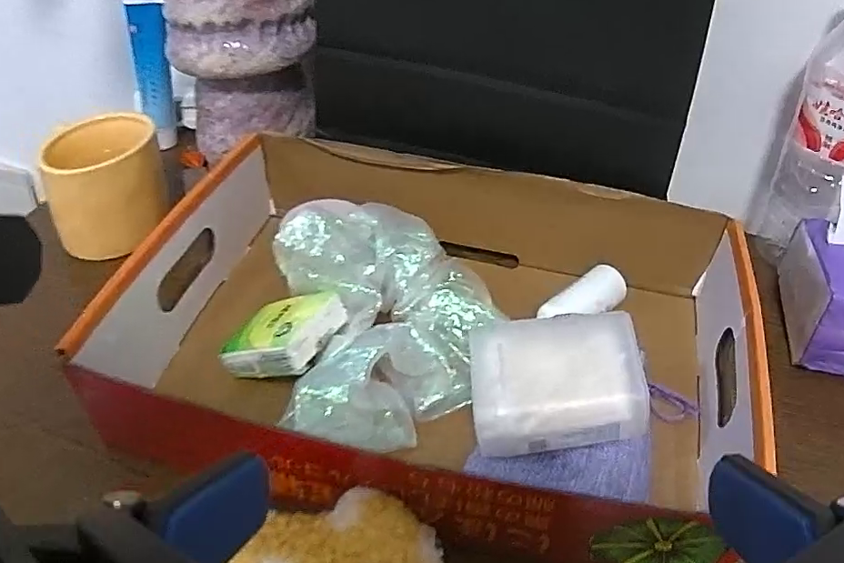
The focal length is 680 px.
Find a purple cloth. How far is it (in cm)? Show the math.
Pixel: (571, 466)
Endpoints: (464, 468), (650, 468)
Span in pixels = 650 - 464 = 186 px
Actual span ≈ 9.6 cm
Depth = focal length · actual span / span in pixels = 680 · 9.6 / 186 = 35.1 cm
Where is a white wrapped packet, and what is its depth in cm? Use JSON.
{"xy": [558, 385], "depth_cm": 32.3}
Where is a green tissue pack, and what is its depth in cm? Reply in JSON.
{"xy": [280, 333], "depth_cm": 33.6}
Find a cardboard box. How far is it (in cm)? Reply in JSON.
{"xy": [748, 333], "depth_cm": 33.9}
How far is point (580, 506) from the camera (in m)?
0.26
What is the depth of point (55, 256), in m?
0.44
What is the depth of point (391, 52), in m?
0.42
